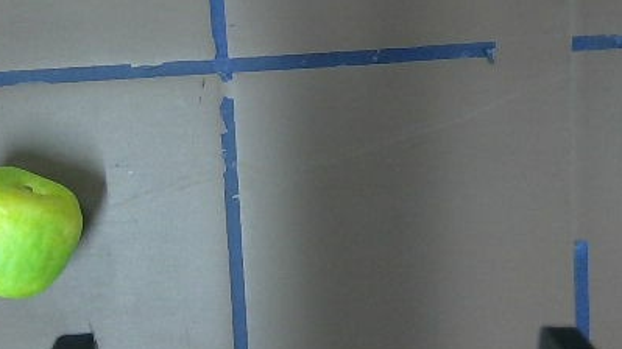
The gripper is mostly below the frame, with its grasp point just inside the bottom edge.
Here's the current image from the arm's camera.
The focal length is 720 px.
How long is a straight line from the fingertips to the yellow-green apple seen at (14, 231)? Approx. 317 mm
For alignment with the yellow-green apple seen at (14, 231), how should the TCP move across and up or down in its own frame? 160 mm to the left, 60 mm down
